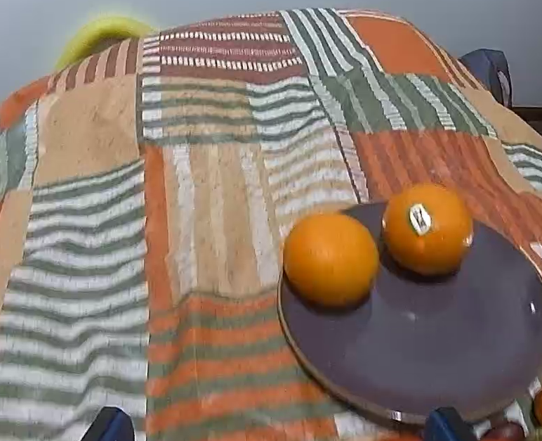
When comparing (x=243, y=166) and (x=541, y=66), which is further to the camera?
(x=541, y=66)

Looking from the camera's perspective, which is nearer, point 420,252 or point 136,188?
point 420,252

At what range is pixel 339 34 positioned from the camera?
0.587 metres

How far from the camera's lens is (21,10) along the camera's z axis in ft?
3.146

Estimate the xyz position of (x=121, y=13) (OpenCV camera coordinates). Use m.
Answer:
(-0.418, -0.602, 1.080)

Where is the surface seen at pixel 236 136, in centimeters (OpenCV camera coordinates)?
(-3.5, -8.6, 43.7)

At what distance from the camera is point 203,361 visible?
0.814 feet

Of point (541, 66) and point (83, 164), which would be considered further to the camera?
point (541, 66)

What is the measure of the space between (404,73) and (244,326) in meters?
0.413

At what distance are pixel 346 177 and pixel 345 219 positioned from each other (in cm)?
11.0

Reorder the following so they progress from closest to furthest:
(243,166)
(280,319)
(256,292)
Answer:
(280,319)
(256,292)
(243,166)

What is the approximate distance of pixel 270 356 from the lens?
25.4 cm

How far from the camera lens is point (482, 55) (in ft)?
4.240

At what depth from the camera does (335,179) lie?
14.87 inches

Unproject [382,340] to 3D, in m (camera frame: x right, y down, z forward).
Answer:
(0.072, 0.076, 0.264)

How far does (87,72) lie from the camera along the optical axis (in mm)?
453

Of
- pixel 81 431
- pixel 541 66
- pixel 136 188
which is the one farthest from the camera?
pixel 541 66

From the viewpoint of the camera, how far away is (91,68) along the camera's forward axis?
0.459 m

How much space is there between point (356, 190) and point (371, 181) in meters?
0.027

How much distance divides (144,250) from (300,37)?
1.265ft

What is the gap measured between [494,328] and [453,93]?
0.368m

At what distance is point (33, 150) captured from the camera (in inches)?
16.33

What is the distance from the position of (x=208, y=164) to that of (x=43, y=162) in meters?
0.178
